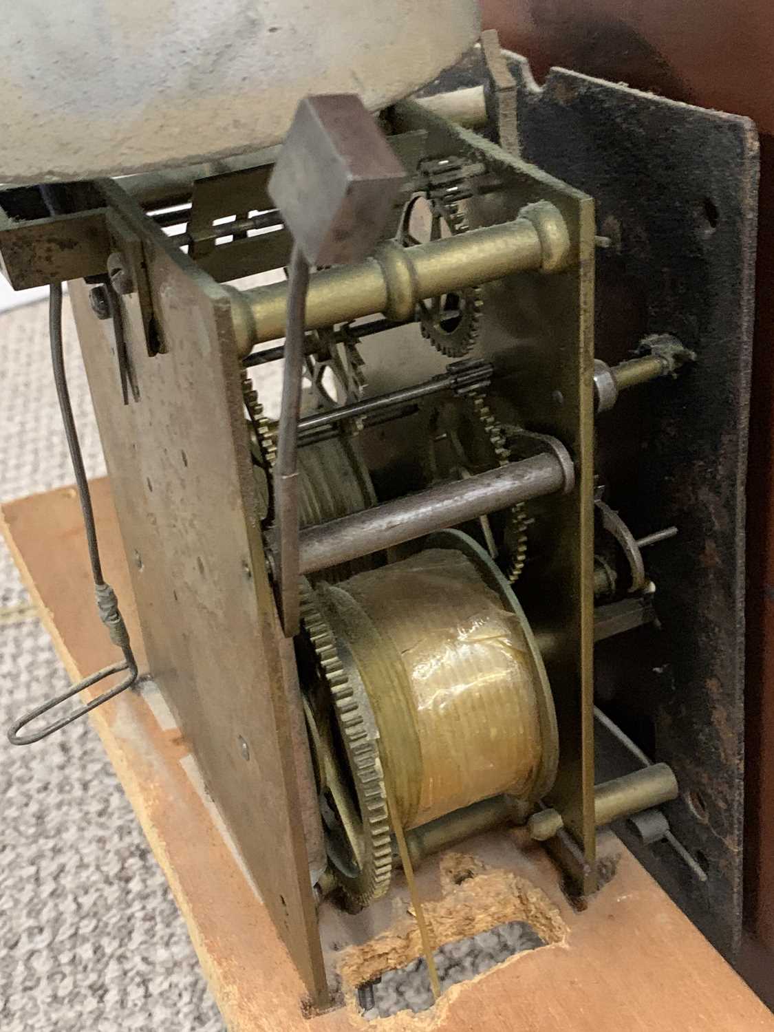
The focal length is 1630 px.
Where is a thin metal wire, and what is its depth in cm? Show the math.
Location: (95, 561)
Edge pixels: (58, 283), (86, 713)
Apparent span = √((86 - 58)² + (713 - 283)²) = 431 px
True span ≈ 10.4 cm
Distance = focal length · true span / apparent span = 1630 · 10.4 / 431 = 39.3 cm
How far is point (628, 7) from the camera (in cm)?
31.2
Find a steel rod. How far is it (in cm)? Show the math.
Location: (290, 449)
Edge pixels: (287, 635), (296, 245)
Apparent span = √((296 - 287)² + (635 - 245)²) = 390 px
True span ≈ 6.2 cm
Distance = focal length · true span / apparent span = 1630 · 6.2 / 390 = 25.9 cm
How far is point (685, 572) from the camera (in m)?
0.338
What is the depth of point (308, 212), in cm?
22.5
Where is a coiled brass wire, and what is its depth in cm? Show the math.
Location: (446, 683)
Edge pixels: (396, 563), (493, 794)
Apparent span = √((493 - 396)² + (794 - 563)²) = 251 px
True span ≈ 5.0 cm
Distance = focal length · true span / apparent span = 1630 · 5.0 / 251 = 32.5 cm
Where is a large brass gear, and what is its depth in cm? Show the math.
Location: (347, 748)
Edge pixels: (307, 581), (369, 903)
Apparent span = √((369 - 307)² + (903 - 581)²) = 328 px
True span ≈ 6.4 cm
Distance = focal length · true span / apparent span = 1630 · 6.4 / 328 = 31.8 cm
